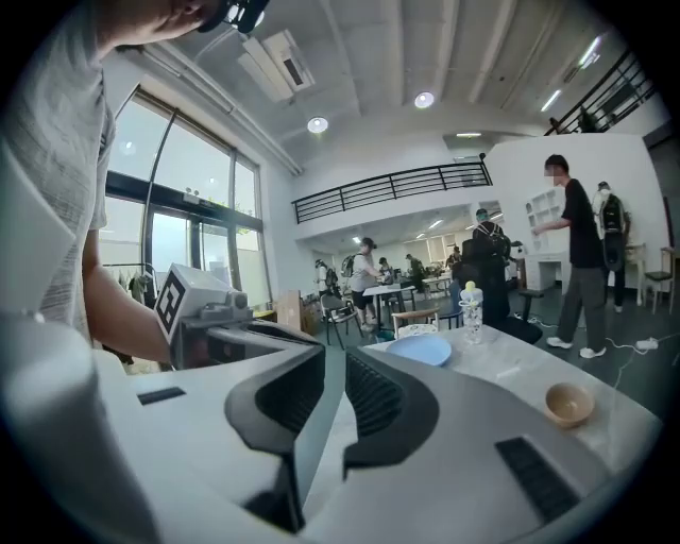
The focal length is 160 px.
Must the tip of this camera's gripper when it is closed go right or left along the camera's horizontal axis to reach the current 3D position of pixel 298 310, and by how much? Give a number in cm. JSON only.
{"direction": "left", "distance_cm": 77.8}

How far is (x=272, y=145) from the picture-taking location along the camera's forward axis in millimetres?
3329

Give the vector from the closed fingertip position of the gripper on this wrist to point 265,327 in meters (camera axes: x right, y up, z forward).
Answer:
(-0.081, -0.021, 0.069)

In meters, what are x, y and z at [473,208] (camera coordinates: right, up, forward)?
(3.715, 1.587, 3.513)

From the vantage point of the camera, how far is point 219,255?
2502 millimetres

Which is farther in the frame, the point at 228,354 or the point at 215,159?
the point at 215,159

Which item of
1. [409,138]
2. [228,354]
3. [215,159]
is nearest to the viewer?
[228,354]

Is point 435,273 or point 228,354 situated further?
point 435,273

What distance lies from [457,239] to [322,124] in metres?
5.853

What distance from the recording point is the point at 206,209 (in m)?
2.197

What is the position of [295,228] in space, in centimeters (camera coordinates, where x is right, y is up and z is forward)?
(-125.6, 110.5, 458.8)

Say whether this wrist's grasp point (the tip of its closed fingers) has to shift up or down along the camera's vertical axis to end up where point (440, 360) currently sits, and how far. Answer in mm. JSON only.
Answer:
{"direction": "down", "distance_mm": 266}

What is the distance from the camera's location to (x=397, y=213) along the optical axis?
3.953 m

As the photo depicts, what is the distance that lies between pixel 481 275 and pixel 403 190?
140.17 inches

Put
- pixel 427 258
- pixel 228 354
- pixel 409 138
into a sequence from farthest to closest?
pixel 427 258, pixel 409 138, pixel 228 354

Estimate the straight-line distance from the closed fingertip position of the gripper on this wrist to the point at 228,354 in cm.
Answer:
9.3

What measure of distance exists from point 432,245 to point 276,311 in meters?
5.606

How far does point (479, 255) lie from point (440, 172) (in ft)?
12.785

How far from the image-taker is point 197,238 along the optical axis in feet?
6.834

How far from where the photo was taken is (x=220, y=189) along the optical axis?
8.493ft

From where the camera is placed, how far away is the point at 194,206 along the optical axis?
1973mm

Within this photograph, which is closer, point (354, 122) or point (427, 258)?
point (354, 122)

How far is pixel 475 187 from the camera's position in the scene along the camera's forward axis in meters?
3.402

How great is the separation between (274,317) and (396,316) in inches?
108.47

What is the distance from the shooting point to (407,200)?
3.887 m

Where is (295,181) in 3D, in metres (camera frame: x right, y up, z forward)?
(-1.337, 2.681, 4.618)

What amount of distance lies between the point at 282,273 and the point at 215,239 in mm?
1727
